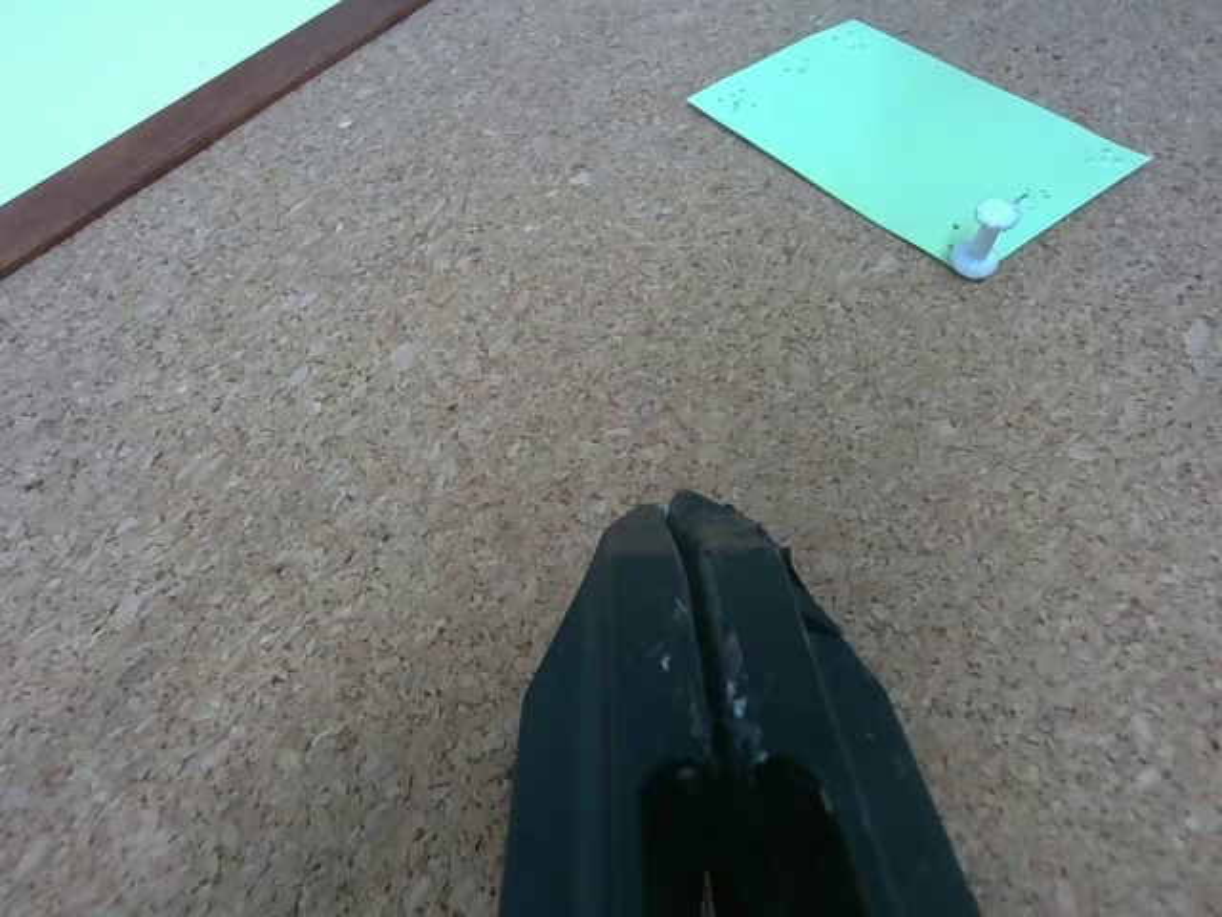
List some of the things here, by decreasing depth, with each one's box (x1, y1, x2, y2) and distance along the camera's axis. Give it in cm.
green paper note: [689, 21, 1149, 260], 15.2 cm
white push pin: [951, 199, 1020, 281], 12.9 cm

